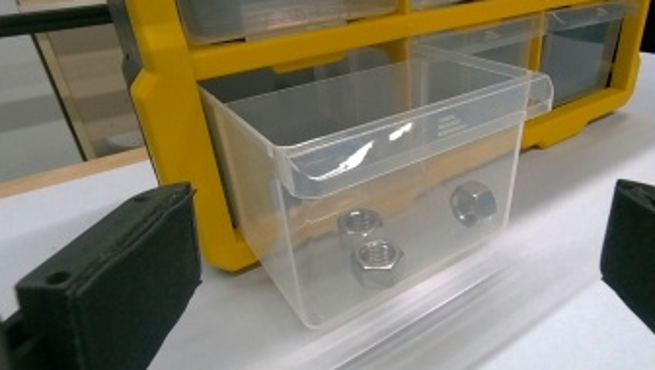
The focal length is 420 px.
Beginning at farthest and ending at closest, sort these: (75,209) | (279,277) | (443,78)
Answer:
(75,209), (443,78), (279,277)

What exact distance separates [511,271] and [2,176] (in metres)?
1.399

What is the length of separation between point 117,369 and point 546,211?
25.7 cm

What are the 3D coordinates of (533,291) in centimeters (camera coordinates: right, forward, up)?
(10.1, 20.3, -5.2)

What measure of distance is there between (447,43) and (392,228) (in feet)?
0.433

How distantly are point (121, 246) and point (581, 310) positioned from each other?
19.9 cm

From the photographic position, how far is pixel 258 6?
192mm

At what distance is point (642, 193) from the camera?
0.078 meters

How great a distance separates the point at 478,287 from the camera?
0.210m

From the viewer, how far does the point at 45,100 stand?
3.902ft

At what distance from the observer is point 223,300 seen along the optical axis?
0.729 feet

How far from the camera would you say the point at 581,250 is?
22.4cm

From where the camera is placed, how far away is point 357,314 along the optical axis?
0.203 metres

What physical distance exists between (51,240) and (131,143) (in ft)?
3.700

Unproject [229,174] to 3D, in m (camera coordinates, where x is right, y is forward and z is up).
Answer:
(-0.045, 0.199, 0.005)

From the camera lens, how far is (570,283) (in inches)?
8.07

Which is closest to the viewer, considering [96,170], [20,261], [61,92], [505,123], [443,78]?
[505,123]

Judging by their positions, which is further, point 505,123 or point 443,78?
point 443,78

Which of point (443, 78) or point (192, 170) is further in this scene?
point (443, 78)

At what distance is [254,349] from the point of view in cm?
19.3

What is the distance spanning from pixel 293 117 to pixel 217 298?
10.1cm

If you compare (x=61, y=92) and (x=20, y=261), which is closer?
(x=20, y=261)

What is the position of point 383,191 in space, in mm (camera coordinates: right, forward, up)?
(22, 163, -3)
